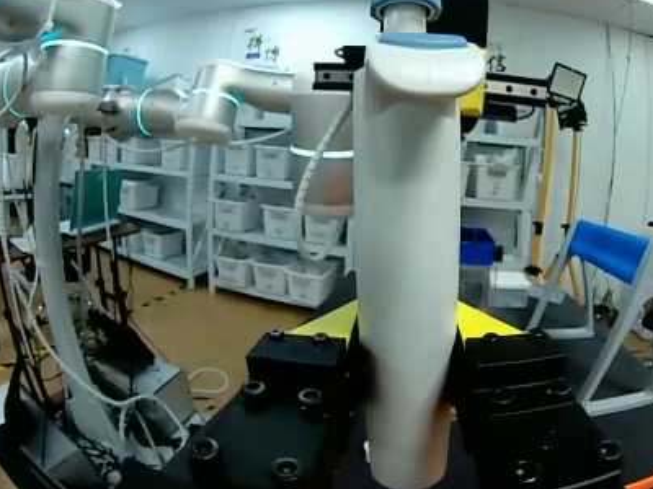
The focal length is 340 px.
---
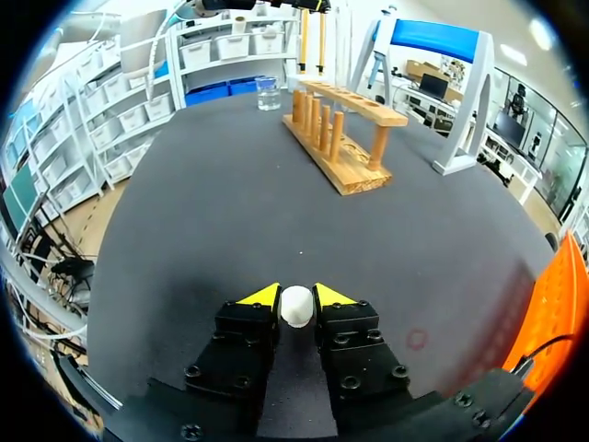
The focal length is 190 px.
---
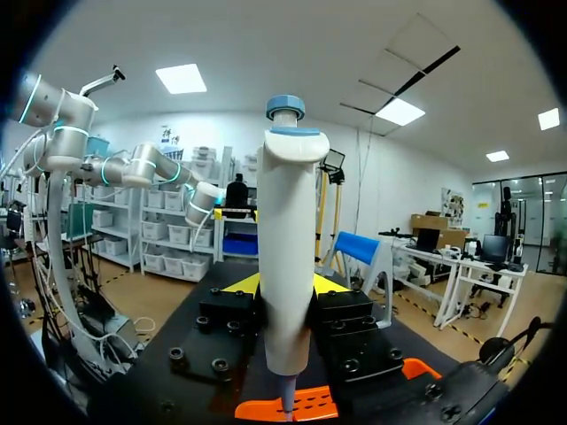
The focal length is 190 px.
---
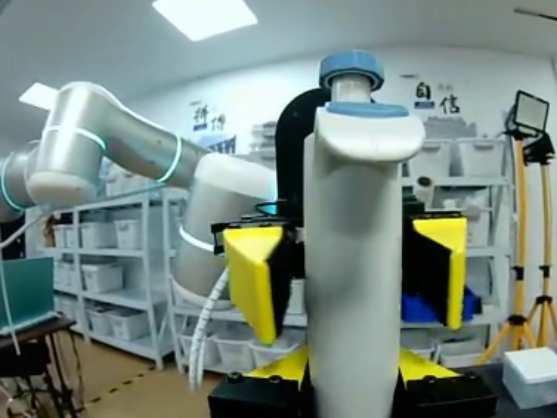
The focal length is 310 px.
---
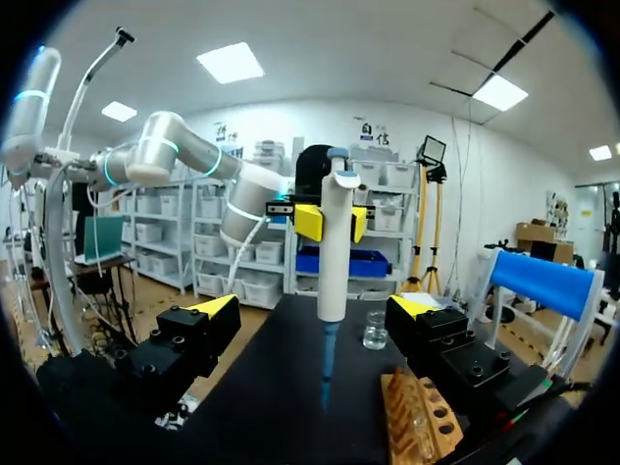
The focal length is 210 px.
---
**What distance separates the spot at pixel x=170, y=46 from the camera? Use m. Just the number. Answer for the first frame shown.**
3.15

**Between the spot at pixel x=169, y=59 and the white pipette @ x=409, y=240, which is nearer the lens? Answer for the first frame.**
white pipette @ x=409, y=240

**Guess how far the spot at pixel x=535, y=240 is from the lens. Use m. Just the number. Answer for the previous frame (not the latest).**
1.73

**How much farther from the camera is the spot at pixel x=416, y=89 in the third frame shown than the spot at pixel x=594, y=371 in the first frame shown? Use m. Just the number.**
1.17

